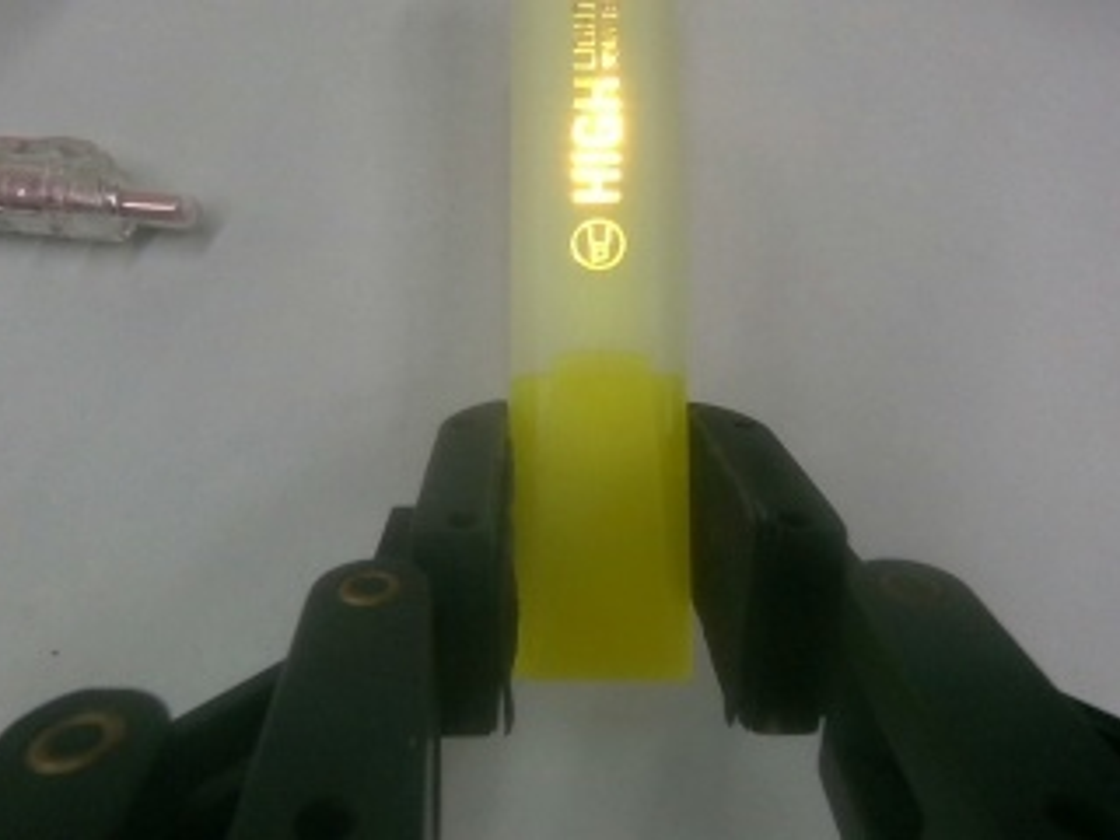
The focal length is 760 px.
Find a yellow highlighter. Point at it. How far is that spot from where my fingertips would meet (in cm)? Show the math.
Where the fingertips would meet: pixel (590, 470), depth ≈ 11.4 cm
Yellow highlighter: pixel (593, 169), depth ≈ 9.0 cm
Forward = object depth − fingertip depth = 9.0 − 11.4 = -2.4 cm
Right of the fingertips ≈ -0.2 cm
Down from the fingertips ≈ -3.7 cm
Distance = √(forward² + right² + down²) = √((-2.4)² + (-0.2)² + (-3.7)²) = 4.4 cm
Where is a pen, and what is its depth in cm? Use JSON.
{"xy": [26, 183], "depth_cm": 11.7}
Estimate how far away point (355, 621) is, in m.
0.063
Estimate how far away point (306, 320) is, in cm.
12.6
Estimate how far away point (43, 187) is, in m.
0.117
